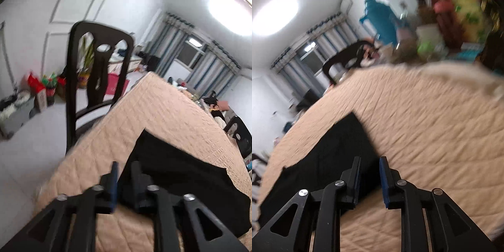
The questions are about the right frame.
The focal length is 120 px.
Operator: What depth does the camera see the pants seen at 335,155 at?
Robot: I'd estimate 20.2 cm.
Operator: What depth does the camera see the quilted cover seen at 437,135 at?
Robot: I'd estimate 14.9 cm.
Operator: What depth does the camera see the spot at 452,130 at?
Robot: I'd estimate 14.0 cm.
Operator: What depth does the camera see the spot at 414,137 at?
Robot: I'd estimate 16.9 cm.
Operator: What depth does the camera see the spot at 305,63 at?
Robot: I'd estimate 327.6 cm.
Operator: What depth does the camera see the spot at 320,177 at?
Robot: I'd estimate 18.2 cm.
